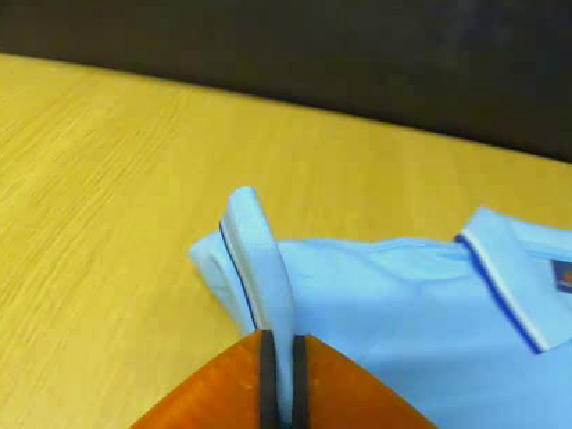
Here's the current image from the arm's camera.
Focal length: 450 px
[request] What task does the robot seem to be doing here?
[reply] Handling or folding a garment
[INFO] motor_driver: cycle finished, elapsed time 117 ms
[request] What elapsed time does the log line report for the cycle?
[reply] The log reports an elapsed time of 117 ms.
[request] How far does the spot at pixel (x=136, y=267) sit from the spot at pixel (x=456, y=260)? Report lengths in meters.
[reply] around 0.175 m
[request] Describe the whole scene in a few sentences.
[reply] A light blue garment with dark stripes along some of its edges lies on a yellowish wood-grain surface. Orange gripper fingers reach in from the bottom and meet at a raised fold of the fabric. A dark area runs across the top of the view.
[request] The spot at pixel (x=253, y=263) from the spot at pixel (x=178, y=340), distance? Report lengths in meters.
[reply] around 0.068 m
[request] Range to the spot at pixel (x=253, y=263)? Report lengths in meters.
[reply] around 0.157 m
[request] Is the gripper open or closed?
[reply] Closed on the fabric
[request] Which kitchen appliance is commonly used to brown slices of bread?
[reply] A toaster
